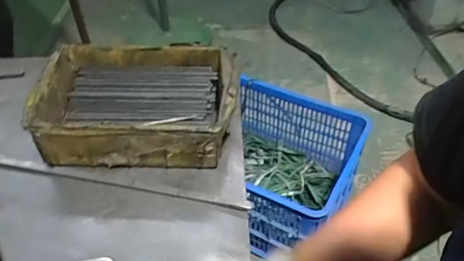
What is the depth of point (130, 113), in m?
0.535
